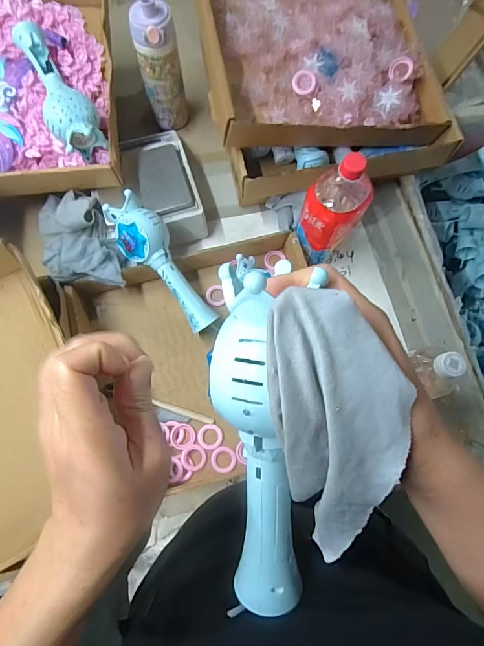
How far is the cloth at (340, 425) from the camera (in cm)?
20.7
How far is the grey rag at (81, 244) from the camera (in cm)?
60.9
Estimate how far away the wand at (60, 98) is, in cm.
61.2
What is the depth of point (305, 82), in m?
0.611
